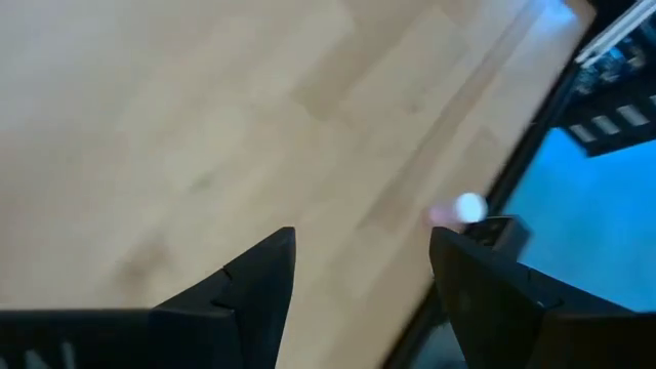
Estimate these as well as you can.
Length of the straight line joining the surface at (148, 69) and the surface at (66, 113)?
about 0.078 metres
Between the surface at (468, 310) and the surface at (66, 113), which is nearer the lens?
the surface at (468, 310)
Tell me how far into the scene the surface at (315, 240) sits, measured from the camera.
about 0.314 metres
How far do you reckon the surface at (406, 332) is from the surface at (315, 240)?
about 0.127 metres
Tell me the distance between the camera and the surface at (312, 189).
about 0.324 metres
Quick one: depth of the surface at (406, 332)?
about 0.322 metres
